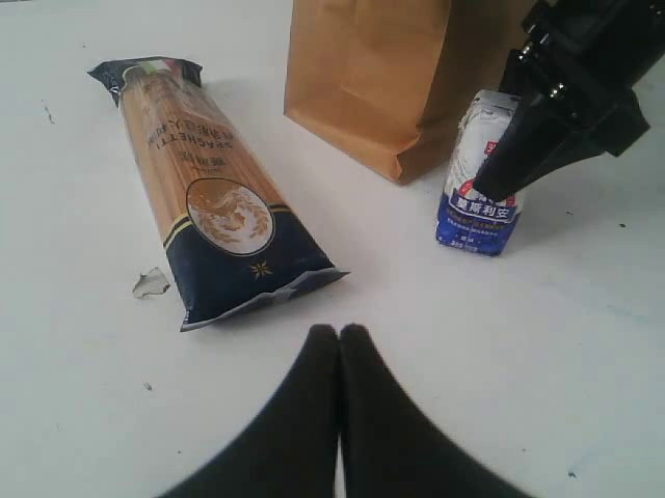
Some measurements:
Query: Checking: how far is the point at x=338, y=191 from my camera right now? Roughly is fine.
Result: 399 millimeters or so.
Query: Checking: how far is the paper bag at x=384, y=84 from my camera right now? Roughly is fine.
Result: 378 millimeters or so.
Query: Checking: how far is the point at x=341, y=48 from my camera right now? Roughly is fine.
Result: 385 millimeters or so.
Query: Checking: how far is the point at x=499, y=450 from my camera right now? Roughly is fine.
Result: 258 millimeters or so.
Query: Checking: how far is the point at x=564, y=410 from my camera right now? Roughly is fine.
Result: 280 millimeters or so.
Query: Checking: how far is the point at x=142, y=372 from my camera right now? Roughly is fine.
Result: 263 millimeters or so.
